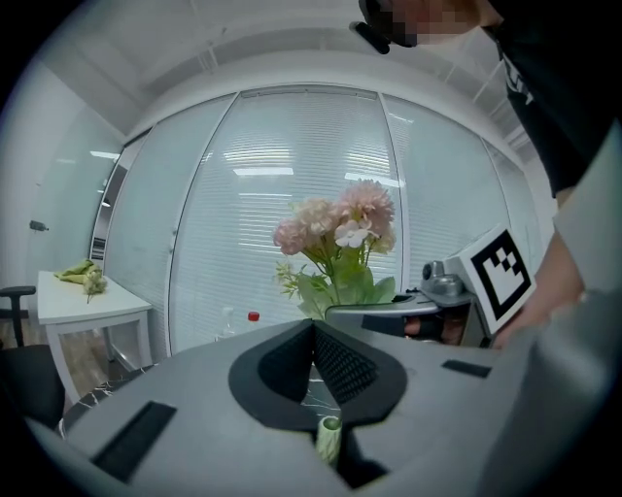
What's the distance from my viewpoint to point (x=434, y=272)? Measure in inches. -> 4.9 in
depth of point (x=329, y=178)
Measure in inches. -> 25.3 in
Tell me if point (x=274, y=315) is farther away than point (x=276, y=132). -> no
